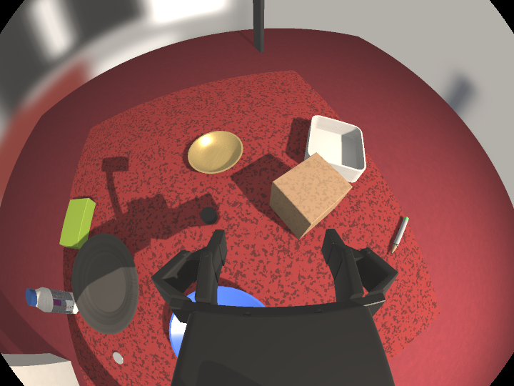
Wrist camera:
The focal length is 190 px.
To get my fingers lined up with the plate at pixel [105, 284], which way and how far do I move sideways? left by 11.0 inches
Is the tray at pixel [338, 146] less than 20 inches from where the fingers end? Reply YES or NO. YES
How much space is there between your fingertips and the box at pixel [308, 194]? 4.2 inches
